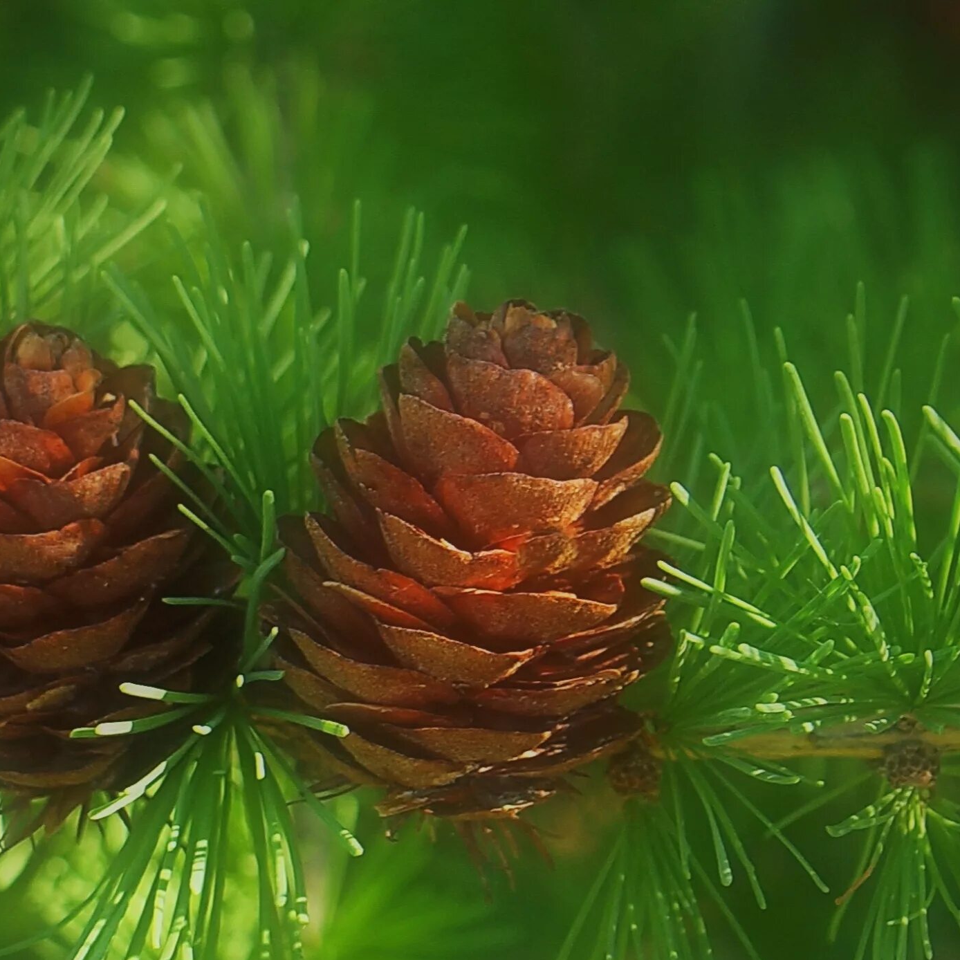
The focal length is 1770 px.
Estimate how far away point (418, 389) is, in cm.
11.7
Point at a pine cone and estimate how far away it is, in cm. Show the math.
Pixel: (478, 566)
Edges: (431, 809), (530, 307)
Size in pixels = √((530 - 431)² + (809 - 307)²) = 512 px
Physical size ≈ 3.4 cm
Distance from the camera = focal length × physical size / size in pixels = 1770 × 3.4 / 512 = 11.8 cm
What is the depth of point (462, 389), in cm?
11.7
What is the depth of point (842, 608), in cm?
12.6
